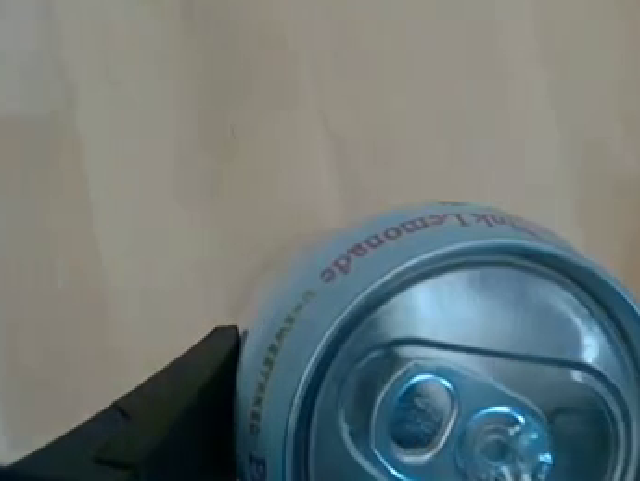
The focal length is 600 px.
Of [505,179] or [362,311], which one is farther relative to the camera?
[505,179]

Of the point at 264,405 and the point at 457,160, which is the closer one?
the point at 264,405

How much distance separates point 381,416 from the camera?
8.0cm

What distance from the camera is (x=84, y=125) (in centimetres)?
25.1

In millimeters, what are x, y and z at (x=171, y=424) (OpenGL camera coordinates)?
(-17, -21, -71)

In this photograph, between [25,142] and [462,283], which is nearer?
[462,283]

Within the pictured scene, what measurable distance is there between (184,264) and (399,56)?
120 millimetres

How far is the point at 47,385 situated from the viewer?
23.9 cm

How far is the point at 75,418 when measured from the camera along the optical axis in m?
0.237

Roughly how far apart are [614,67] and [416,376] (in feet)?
0.708

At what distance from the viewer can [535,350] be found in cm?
8.1

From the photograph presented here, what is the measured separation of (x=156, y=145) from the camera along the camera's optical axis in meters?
0.249

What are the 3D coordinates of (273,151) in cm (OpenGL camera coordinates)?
(-1.8, 3.5, -24.6)

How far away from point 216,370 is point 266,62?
0.612 feet

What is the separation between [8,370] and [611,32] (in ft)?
0.906

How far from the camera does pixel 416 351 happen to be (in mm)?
81

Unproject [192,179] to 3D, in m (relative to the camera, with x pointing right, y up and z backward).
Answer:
(-0.050, 0.024, -0.246)

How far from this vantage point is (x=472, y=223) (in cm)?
8.4

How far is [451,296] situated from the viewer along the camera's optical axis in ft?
0.266

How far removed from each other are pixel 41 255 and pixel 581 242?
0.213m

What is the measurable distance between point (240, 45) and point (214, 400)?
7.75 inches
